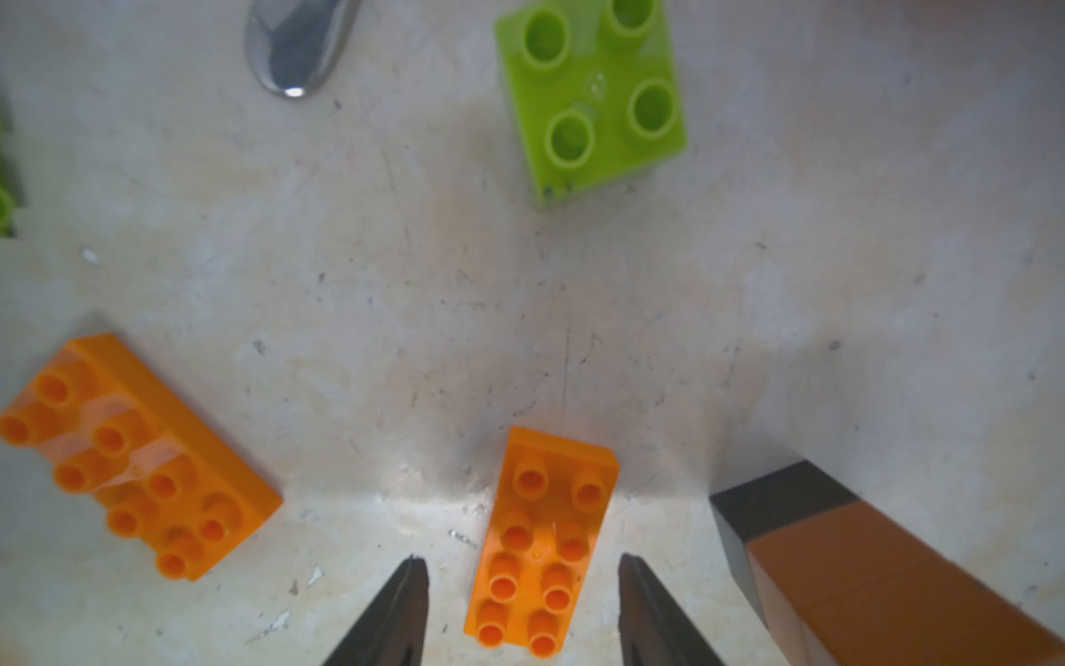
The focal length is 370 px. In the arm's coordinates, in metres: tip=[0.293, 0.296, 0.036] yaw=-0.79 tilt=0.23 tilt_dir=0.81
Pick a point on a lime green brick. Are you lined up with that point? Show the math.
Lime green brick: at (586, 54)
Going straight down, the gripper lands at: (527, 538)
Gap right in the picture ≈ 0.011 m
Gap up in the picture ≈ 0.108 m
Picture right, in the arm's axes = (cos(yaw), sin(yaw)) = (cos(-0.79), sin(-0.79)) = (0.704, -0.710)
Picture up, in the arm's axes = (-sin(yaw), cos(yaw)) = (0.710, 0.704)
Move = gap right · picture right + gap up · picture up = 0.011 · (0.704, -0.710) + 0.108 · (0.710, 0.704) = (0.084, 0.068) m
New position = tip + move = (0.293, 0.296) + (0.084, 0.068) = (0.377, 0.364) m
Distance to move = √(0.084² + 0.068²) = 0.108 m
Lined up (within 0.02 m)? 0.108 ≥ 0.02, so no
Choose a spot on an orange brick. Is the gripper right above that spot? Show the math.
Orange brick: at (131, 449)
Going straight down, the gripper lands at: (527, 538)
Gap right in the picture ≈ -0.104 m
Gap up in the picture ≈ 0.026 m
Picture right, in the arm's axes = (cos(yaw), sin(yaw)) = (cos(-0.79), sin(-0.79)) = (0.704, -0.710)
Picture up, in the arm's axes = (-sin(yaw), cos(yaw)) = (0.710, 0.704)
Move = gap right · picture right + gap up · picture up = -0.104 · (0.704, -0.710) + 0.026 · (0.710, 0.704) = (-0.055, 0.092) m
New position = tip + move = (0.293, 0.296) + (-0.055, 0.092) = (0.238, 0.388) m
Distance to move = √((-0.055)² + 0.092²) = 0.107 m
Lined up (within 0.02 m)? 0.107 ≥ 0.02, so no
